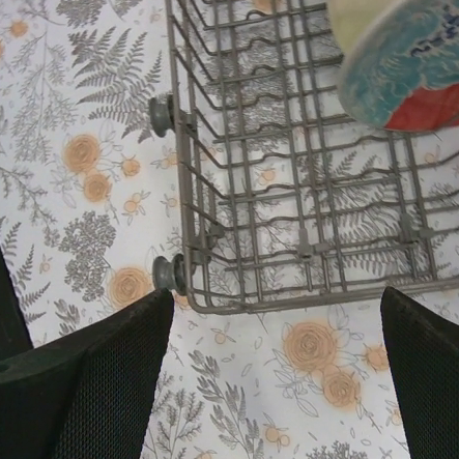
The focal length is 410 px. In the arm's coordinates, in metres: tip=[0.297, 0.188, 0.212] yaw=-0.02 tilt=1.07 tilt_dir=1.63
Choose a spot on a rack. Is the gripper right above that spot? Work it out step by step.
Rack: at (312, 207)
Spot straight below the gripper: (313, 312)
Gap right in the picture ≈ 0.000 m
Gap up in the picture ≈ 0.089 m
Picture right, in the arm's axes = (cos(yaw), sin(yaw)) = (cos(-0.02), sin(-0.02)) = (1.000, -0.020)
Picture up, in the arm's axes = (-sin(yaw), cos(yaw)) = (0.020, 1.000)
Move = gap right · picture right + gap up · picture up = 0.000 · (1.000, -0.020) + 0.089 · (0.020, 1.000) = (0.002, 0.089) m
Target = tip + move = (0.297, 0.188) + (0.002, 0.089) = (0.299, 0.277) m
Length of the move = √(0.002² + 0.089²) = 0.089 m
Lined up (within 0.02 m)? 0.089 ≥ 0.02, so no
